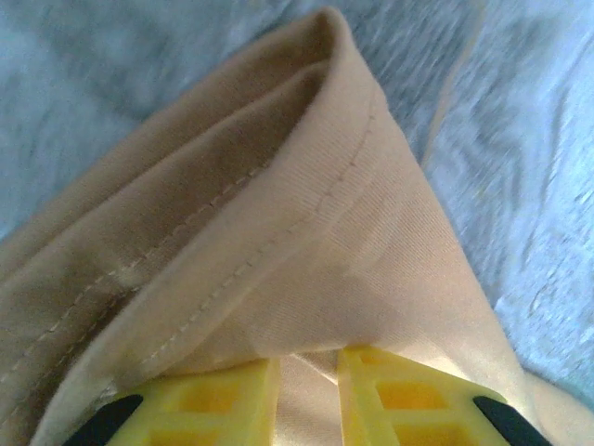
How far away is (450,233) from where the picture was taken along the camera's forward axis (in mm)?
95

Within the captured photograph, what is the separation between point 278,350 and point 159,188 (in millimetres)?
45

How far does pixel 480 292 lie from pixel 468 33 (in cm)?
7.7

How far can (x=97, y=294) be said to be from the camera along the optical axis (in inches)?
2.47

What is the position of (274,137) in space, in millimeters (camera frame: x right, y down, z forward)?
(-5, -15, 64)

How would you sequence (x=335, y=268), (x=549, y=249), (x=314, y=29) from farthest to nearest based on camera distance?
(x=549, y=249) → (x=335, y=268) → (x=314, y=29)

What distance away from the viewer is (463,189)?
92 mm

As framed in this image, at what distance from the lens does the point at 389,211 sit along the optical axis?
3.14 inches

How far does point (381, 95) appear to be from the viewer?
0.070 metres

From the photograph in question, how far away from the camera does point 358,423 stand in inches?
2.44

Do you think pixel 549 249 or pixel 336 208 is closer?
pixel 336 208

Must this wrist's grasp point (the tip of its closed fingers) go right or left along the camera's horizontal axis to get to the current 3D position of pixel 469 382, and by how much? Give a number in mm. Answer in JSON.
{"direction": "right", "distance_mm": 30}

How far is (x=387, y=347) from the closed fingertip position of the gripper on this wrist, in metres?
0.022

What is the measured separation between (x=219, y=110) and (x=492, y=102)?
0.062 meters

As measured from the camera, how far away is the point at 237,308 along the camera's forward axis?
7.3 cm

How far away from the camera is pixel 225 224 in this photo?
64 millimetres

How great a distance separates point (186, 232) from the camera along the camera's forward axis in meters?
0.064

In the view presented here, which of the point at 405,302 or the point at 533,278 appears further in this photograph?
the point at 533,278

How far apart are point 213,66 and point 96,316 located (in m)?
0.048

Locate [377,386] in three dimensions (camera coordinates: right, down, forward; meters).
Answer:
(0.014, 0.031, 0.068)

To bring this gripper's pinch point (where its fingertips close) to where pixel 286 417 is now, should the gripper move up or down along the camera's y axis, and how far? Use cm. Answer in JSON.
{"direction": "down", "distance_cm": 2.4}

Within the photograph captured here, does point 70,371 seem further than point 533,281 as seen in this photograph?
No

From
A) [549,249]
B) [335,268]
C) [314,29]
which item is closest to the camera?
[314,29]

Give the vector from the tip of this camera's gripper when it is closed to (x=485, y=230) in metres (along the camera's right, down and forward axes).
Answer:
(0.051, -0.033, 0.010)

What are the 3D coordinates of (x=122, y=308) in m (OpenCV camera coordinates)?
(-0.032, 0.015, 0.065)

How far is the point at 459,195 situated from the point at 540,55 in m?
0.035
